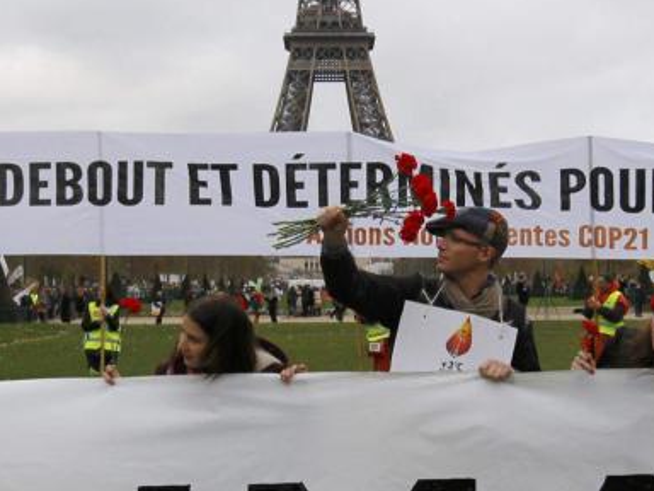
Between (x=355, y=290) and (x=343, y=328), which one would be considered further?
(x=343, y=328)

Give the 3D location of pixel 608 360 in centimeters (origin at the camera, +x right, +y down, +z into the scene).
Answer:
(108, 44, 412)

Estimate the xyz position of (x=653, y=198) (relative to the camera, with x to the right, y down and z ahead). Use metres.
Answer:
(2.37, -0.34, 7.82)

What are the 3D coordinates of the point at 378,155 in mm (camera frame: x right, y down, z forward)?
(398, -675, 8282)

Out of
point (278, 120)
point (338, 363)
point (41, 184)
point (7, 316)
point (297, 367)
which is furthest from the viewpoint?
point (278, 120)

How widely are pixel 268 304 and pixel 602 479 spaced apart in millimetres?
46147

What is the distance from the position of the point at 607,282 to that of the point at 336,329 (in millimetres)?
25068

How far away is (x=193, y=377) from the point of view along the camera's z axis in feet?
12.6

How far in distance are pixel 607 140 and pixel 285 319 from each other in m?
43.0

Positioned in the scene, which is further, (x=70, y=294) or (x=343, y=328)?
(x=70, y=294)

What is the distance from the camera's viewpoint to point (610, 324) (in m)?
11.4

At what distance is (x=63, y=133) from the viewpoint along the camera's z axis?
313 inches

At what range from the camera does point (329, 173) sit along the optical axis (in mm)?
8238

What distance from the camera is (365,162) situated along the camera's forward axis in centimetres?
833

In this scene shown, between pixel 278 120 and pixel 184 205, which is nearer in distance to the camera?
pixel 184 205

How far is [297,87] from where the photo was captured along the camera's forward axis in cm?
7261

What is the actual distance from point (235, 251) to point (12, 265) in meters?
54.6

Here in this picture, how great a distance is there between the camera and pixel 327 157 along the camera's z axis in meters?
8.18

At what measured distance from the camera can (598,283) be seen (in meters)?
10.2

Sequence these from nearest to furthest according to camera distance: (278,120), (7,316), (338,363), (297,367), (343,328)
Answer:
(297,367)
(338,363)
(343,328)
(7,316)
(278,120)

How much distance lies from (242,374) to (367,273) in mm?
761

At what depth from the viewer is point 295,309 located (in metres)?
55.9

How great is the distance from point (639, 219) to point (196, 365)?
15.8ft
